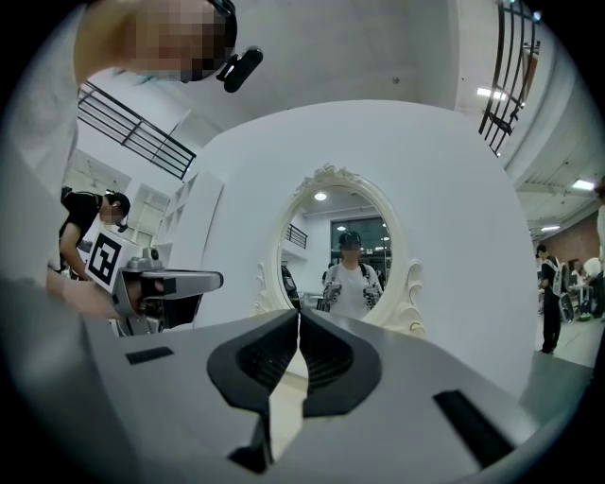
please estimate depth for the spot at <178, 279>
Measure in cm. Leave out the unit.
13.5
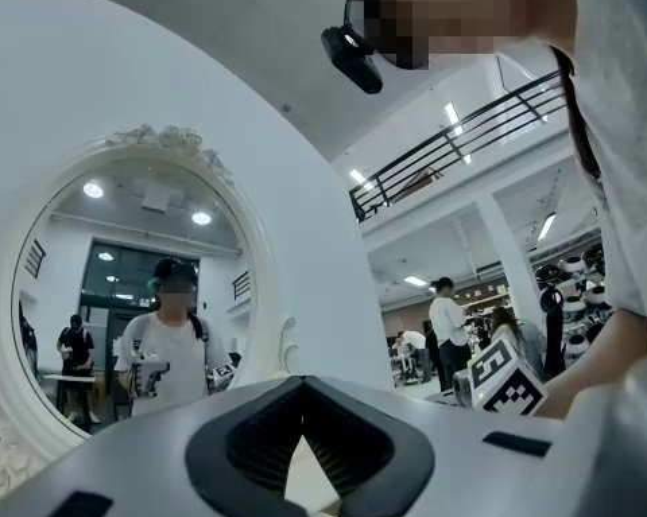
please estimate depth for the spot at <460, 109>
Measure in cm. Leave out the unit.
275.7
